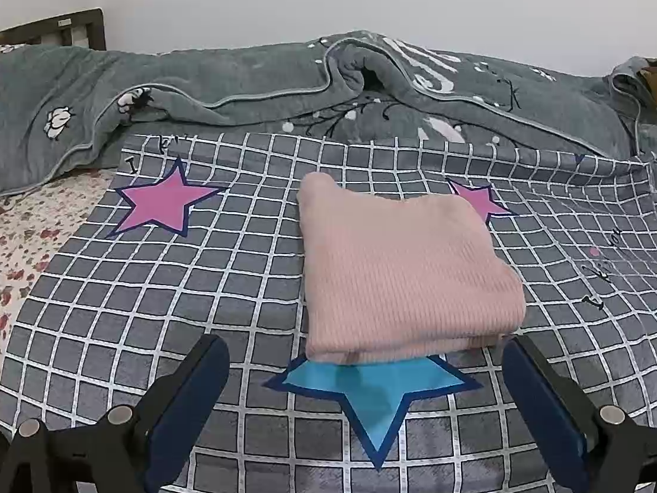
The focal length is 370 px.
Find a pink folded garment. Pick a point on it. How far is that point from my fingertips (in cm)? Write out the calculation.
Where the fingertips would meet: at (365, 334), depth ≈ 13.1 cm
Pink folded garment: at (401, 272), depth ≈ 30.5 cm
Forward = object depth - fingertip depth = 30.5 - 13.1 = 17.4 cm
Right of the fingertips ≈ 3.0 cm
Down from the fingertips ≈ -0.7 cm
Total distance = sqrt(forward^2 + right^2 + down^2) = sqrt(17.4^2 + 3.0^2 + (-0.7)^2) = 17.7 cm
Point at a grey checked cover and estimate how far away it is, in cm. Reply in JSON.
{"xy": [147, 301], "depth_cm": 31.2}
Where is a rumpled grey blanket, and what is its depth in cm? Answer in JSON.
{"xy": [253, 94], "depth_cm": 57.5}
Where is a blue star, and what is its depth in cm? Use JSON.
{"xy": [372, 384], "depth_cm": 27.5}
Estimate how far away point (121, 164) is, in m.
0.486
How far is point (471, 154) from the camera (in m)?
0.584
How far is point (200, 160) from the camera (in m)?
0.524
